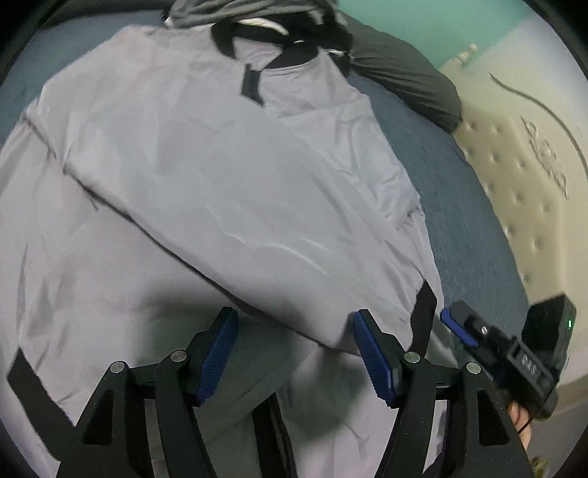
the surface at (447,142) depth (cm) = 70
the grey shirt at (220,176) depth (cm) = 14
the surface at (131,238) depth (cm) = 11
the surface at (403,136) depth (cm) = 47
